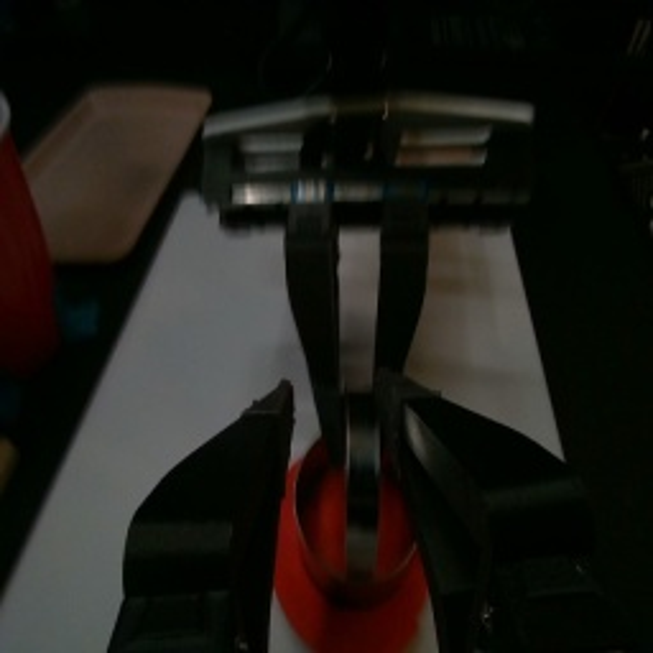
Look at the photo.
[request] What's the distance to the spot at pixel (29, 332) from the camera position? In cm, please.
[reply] Looks like 22 centimetres.
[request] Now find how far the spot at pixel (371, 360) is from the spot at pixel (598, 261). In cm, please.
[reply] Estimated: 19 centimetres.
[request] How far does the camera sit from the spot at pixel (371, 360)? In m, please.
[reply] Somewhere near 0.25 metres.
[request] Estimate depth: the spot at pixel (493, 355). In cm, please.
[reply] The camera is 26 centimetres from the spot at pixel (493, 355).
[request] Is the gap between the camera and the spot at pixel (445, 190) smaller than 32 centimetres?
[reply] Yes
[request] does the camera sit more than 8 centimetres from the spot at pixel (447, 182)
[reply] Yes
